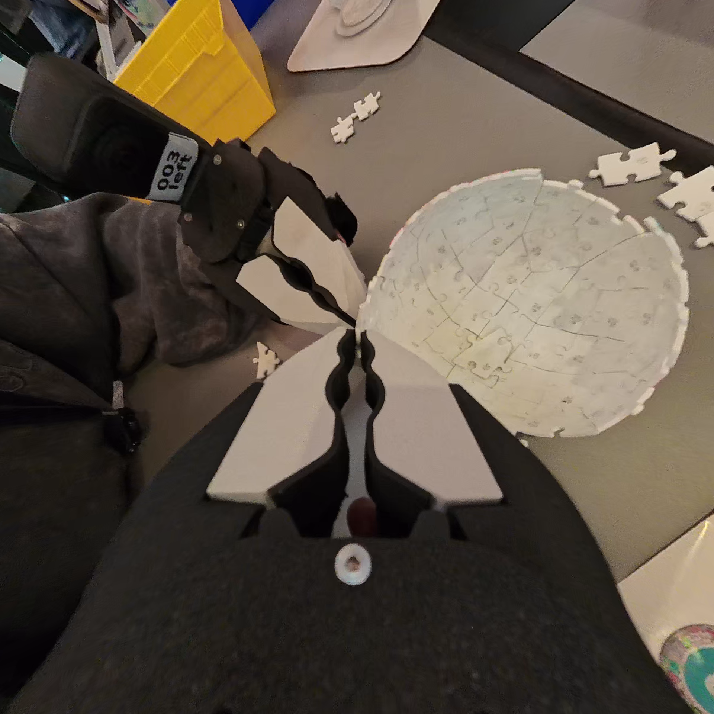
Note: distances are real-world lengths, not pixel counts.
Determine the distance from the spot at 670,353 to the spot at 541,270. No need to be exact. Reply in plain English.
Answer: The vector from the spot at 670,353 to the spot at 541,270 has a length of 7 centimeters.
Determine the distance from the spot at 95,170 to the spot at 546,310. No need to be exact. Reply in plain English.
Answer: The vector from the spot at 95,170 to the spot at 546,310 has a length of 23 centimeters.
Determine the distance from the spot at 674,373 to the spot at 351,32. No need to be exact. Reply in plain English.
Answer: The vector from the spot at 674,373 to the spot at 351,32 has a length of 51 centimeters.
